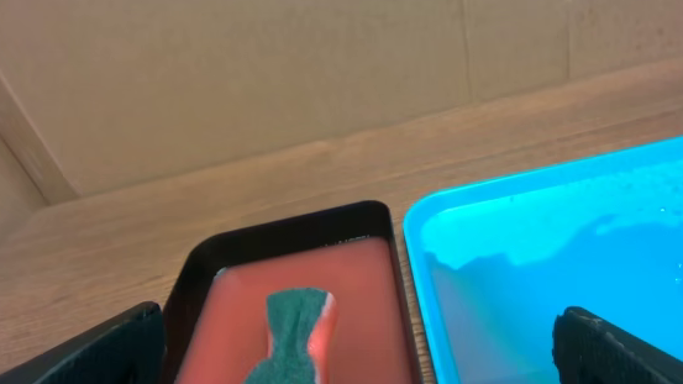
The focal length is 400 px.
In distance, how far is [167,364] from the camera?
29.8 centimetres

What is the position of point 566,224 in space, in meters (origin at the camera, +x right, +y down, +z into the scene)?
(0.190, 0.027, 0.329)

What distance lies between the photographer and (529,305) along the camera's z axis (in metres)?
0.275

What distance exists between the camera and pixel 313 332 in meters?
0.271

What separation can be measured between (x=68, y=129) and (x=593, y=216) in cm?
71.7

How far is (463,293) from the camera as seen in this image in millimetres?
300

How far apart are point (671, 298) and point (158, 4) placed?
2.079 ft

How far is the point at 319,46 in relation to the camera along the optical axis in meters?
0.564

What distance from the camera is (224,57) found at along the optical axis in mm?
576

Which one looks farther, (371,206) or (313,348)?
(371,206)

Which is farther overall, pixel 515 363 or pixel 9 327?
pixel 9 327

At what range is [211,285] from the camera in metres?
0.381

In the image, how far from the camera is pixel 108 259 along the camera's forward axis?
1.611 feet

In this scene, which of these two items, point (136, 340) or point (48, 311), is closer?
point (136, 340)

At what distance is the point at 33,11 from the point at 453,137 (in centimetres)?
59.0

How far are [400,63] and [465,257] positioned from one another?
342 mm

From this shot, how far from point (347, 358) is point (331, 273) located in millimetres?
90

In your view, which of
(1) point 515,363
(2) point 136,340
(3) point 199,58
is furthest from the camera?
(3) point 199,58

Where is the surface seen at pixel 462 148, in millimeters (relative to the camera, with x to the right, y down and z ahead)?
(151, -54, 491)

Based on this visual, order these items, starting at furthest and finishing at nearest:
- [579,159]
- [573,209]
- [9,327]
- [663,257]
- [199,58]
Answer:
[199,58]
[9,327]
[579,159]
[573,209]
[663,257]

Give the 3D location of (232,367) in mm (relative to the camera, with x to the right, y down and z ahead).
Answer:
(-79, 128, 299)

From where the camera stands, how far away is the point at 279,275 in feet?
1.215

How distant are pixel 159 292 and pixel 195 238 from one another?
82mm
